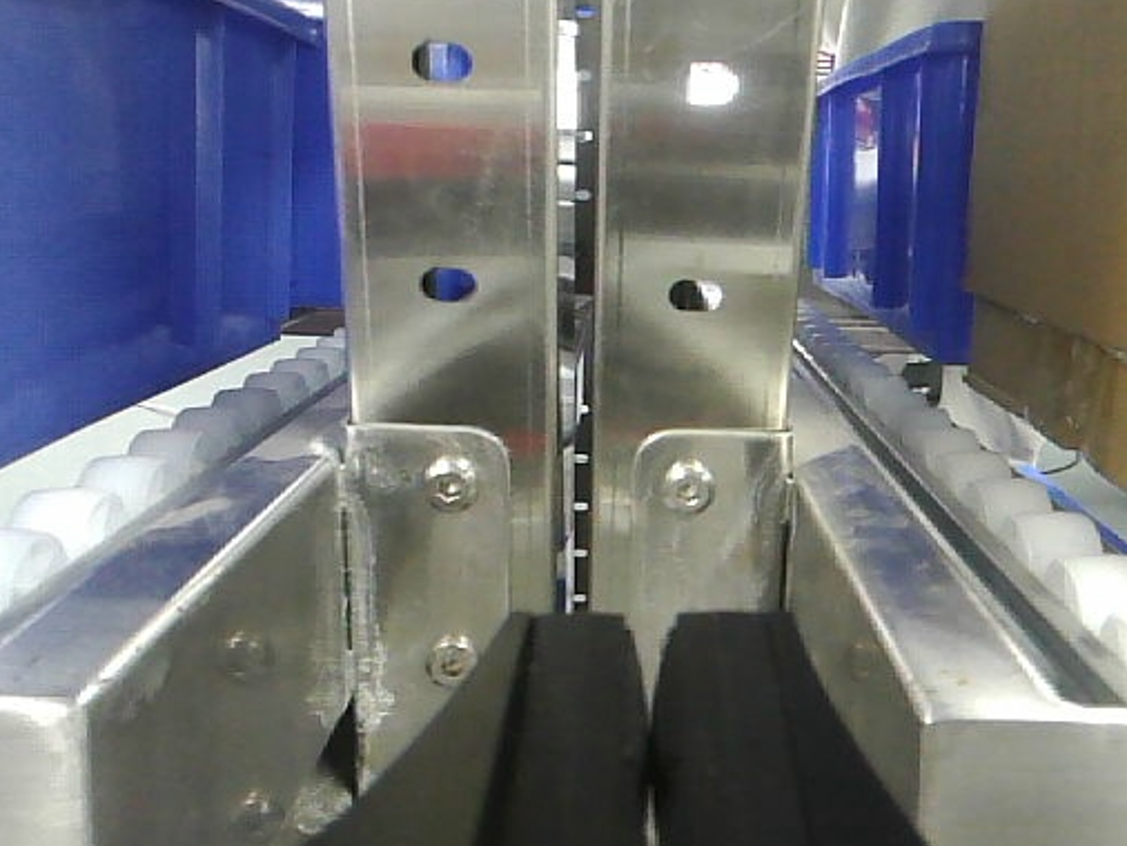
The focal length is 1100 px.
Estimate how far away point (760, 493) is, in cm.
26.3
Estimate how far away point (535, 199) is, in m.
0.241
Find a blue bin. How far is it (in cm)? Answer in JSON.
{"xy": [894, 110], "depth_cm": 63.9}
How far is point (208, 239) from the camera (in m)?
0.467
